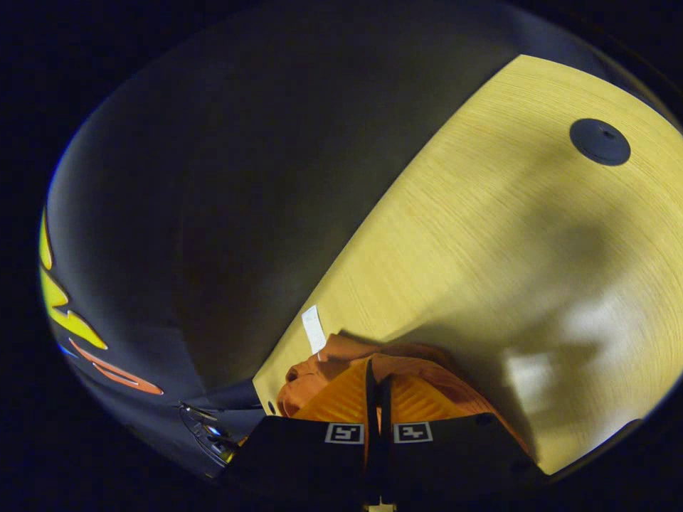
Q1. Let me know the depth of the surface at 419,231. I need it in centimetres.
A1. It's roughly 22.0 cm from the lens.

Q2. Please compare the surface at 422,404 and the surface at 466,230 and say which is nearer to the camera.
A2. Should be the surface at 422,404.

Q3. How far apart, point to point, are the surface at 538,246 and the surface at 422,404? I need it in centimetres.
A3. Estimated: 15.0 cm.

Q4. is the surface at 406,139 further away than 40 cm from cam
Reply YES or NO.
A4. NO

